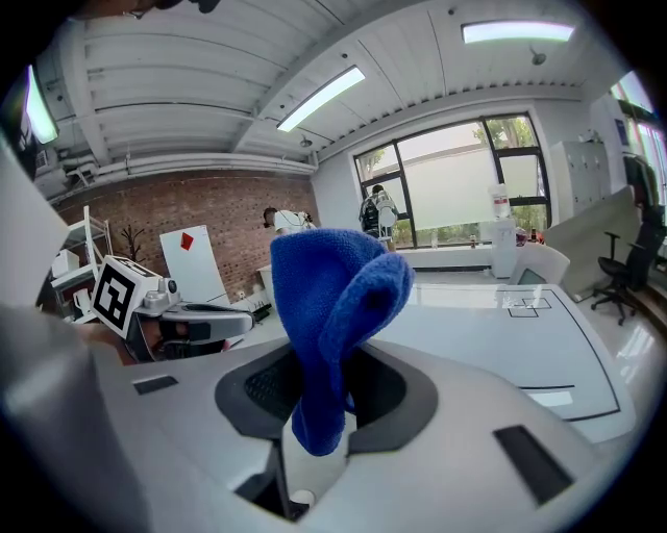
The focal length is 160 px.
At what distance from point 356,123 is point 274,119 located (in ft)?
4.71

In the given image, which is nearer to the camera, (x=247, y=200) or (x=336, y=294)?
(x=336, y=294)

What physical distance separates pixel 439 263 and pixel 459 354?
2711 millimetres

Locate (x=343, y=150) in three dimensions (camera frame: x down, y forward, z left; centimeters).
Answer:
(-234.3, 289.8, -24.4)

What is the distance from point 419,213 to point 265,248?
295.9 centimetres

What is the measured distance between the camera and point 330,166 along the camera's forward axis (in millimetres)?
3184

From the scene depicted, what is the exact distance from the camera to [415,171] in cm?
250.3

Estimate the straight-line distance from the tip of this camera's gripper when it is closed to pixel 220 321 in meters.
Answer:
0.12

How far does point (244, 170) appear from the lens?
7.847 ft

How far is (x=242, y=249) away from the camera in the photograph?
2.42 meters

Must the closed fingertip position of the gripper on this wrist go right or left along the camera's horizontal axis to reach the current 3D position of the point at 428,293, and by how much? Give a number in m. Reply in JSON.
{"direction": "right", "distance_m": 0.411}

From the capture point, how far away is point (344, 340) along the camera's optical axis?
6.7 centimetres

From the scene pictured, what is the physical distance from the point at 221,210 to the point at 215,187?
39.6 cm

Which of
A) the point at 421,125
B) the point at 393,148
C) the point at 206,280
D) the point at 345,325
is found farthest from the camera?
the point at 393,148

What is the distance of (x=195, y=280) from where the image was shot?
1409 millimetres

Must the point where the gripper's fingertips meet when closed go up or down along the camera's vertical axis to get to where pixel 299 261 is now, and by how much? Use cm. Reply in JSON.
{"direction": "up", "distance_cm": 5.3}

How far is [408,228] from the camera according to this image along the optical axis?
288.7 cm

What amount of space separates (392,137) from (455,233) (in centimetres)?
214.3

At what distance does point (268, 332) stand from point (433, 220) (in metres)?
3.31

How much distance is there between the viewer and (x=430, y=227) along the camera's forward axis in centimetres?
265.0

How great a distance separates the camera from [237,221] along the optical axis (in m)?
2.35

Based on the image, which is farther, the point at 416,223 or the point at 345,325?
the point at 416,223

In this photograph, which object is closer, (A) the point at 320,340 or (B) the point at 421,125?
(A) the point at 320,340

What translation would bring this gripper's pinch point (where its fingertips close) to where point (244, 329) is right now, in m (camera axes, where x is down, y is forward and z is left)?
(0.029, 0.062, 0.099)

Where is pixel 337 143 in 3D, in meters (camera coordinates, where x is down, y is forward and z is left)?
(-2.464, 2.809, -0.111)

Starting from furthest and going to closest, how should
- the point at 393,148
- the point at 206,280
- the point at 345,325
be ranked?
the point at 393,148 → the point at 206,280 → the point at 345,325

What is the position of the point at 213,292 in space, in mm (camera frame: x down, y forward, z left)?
(353, 1563, 1380)
